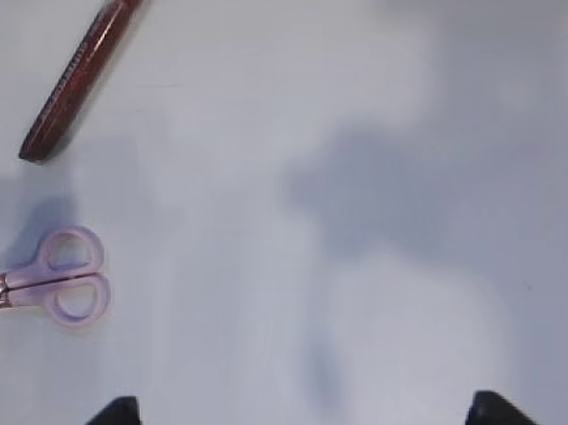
As a diptych made by cutting this image in two, which panel shows the pink scissors, right or left?

Left.

Between saying the pink scissors is on the photo's right and saying it is on the photo's left, which is accurate, the second or the first?

The second.

